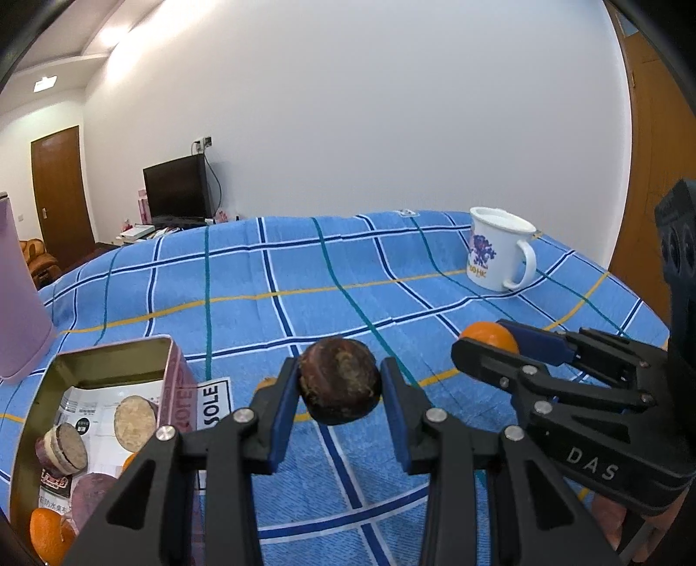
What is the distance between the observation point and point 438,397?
0.180 m

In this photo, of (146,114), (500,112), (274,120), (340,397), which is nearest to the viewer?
(340,397)

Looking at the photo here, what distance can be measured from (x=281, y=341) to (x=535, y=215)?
1278 millimetres

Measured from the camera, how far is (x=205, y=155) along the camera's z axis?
1.429 m

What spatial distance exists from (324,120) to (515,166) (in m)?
0.938

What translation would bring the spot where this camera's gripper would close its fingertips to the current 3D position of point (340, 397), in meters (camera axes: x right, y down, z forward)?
(0.000, 0.004, -0.032)

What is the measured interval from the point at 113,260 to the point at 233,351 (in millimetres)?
258

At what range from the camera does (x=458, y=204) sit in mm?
1095

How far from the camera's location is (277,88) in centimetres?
107.9

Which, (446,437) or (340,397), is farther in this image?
(340,397)

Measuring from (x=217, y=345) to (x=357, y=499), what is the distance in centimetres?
17.8

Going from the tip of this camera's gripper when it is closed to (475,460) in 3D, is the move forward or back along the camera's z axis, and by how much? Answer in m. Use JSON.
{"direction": "back", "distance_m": 0.069}

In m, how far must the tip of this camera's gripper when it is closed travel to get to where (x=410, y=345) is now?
0.118

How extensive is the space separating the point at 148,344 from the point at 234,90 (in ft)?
5.525

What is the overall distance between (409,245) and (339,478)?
1.035 ft

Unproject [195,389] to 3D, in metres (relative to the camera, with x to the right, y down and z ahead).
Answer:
(-0.113, 0.071, 0.177)

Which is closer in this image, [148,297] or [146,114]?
[148,297]

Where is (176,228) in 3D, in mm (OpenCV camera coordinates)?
(-1182, -500, 1608)

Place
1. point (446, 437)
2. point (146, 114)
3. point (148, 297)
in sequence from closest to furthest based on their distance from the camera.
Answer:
point (446, 437)
point (148, 297)
point (146, 114)

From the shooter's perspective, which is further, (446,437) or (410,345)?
(410,345)

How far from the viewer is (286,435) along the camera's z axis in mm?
81

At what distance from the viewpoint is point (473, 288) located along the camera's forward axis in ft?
1.060

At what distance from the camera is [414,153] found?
41.51 inches

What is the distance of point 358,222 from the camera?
37.1cm

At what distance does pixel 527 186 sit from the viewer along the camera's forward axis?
0.910 meters

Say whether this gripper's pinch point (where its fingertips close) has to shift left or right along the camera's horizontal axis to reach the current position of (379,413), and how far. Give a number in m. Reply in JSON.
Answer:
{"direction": "right", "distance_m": 0.027}

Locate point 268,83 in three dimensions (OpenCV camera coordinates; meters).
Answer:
(-0.399, -1.179, 1.075)
